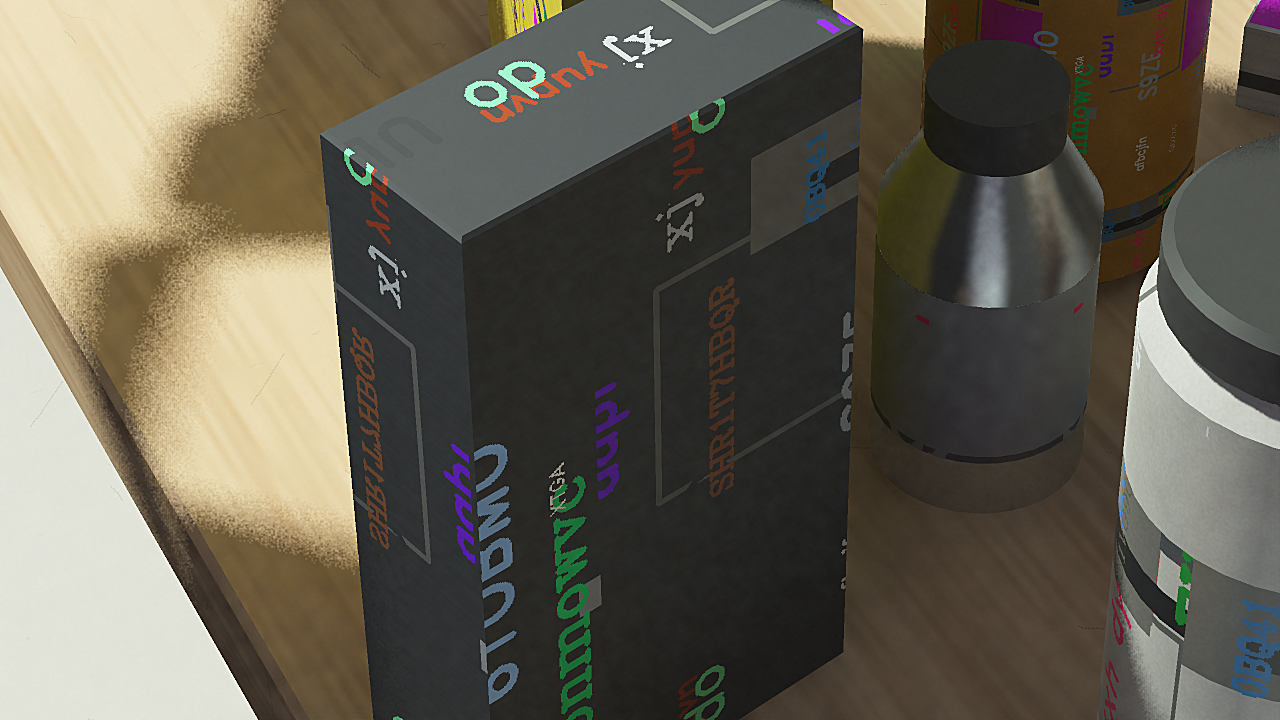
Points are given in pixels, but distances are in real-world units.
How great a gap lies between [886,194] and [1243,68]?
16.7 centimetres

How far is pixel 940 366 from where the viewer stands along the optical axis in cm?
77.9

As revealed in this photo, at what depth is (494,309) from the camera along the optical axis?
2.082ft

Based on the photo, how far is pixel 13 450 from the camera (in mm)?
1974

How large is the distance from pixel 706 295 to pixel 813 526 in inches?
3.24

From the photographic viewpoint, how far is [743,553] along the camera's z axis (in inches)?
28.61

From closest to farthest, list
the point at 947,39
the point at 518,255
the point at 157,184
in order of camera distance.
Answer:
the point at 518,255 → the point at 947,39 → the point at 157,184

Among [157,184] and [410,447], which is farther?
[157,184]

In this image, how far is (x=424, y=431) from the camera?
664mm

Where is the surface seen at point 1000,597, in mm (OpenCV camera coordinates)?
(77, 51, 784)

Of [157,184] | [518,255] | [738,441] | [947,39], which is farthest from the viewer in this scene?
[157,184]

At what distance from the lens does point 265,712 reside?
0.79 metres

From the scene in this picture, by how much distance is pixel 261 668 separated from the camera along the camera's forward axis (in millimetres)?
779

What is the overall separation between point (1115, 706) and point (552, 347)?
138 millimetres

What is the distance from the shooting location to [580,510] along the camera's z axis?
682 millimetres

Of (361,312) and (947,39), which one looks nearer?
(361,312)

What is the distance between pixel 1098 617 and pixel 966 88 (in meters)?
0.12

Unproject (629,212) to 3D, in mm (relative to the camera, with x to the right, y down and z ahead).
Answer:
(-2, -26, 646)

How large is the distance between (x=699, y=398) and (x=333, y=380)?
0.563 feet

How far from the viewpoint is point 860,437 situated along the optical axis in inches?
32.40

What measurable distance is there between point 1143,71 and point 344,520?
0.669 feet

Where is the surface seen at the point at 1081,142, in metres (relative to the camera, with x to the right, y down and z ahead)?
(0.100, -0.049, 0.824)

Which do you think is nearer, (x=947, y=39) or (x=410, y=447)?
(x=410, y=447)
